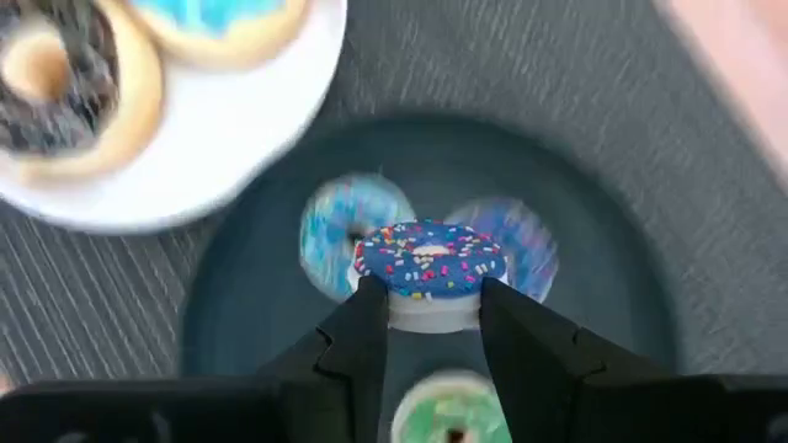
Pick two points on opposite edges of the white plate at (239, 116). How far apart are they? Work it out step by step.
True span ≈ 14.6 cm
Edge pixels: (62, 225), (343, 31)
Apparent span = √((343 − 62)² + (225 − 31)²) = 341 px
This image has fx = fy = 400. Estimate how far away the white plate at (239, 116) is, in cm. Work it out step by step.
Distance = focal length × true span ÷ apparent span = 400 × 14.6 ÷ 341 = 17.1 cm
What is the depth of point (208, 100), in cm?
18.7
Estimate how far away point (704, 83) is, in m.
0.185
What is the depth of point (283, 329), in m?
0.177
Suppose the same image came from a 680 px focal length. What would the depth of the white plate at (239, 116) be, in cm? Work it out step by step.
Distance = focal length × true span ÷ apparent span = 680 × 14.6 ÷ 341 = 29.1 cm
